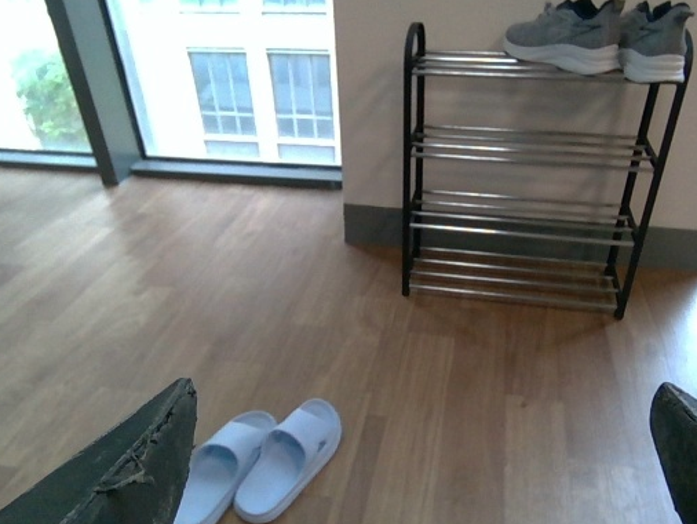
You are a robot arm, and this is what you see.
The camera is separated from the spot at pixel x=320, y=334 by 44.0 inches.
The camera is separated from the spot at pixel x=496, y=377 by 39.1 inches.
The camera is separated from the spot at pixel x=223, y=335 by 44.5 inches.
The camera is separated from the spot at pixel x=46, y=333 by 45.7 inches.
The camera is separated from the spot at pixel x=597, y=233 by 50.4 inches.
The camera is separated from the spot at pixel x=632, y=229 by 47.6 inches.
